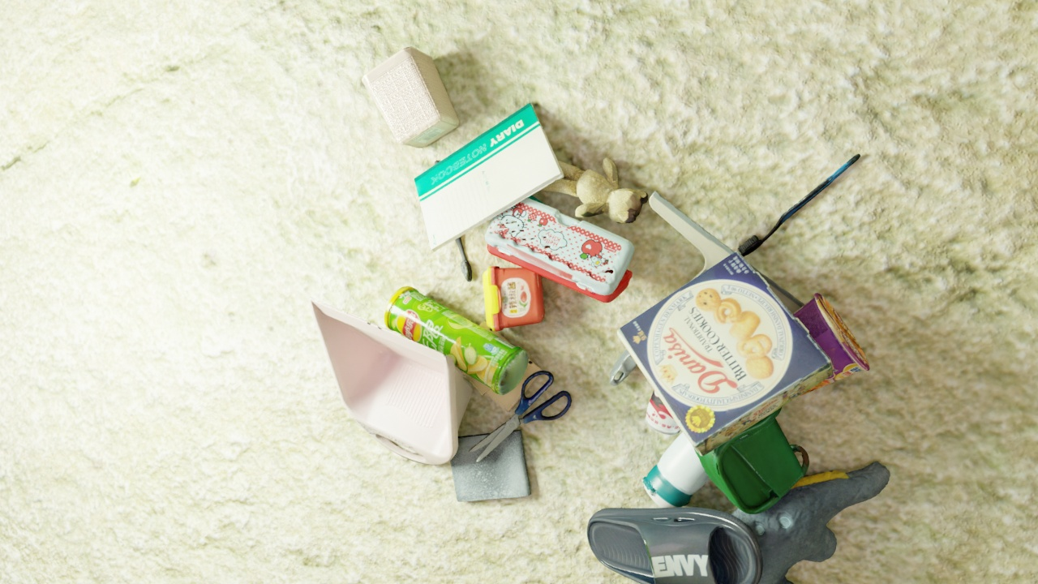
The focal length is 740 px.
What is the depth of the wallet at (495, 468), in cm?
110.0
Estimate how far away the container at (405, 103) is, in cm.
107.0
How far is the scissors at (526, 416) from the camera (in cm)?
106.3
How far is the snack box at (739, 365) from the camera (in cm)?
88.7
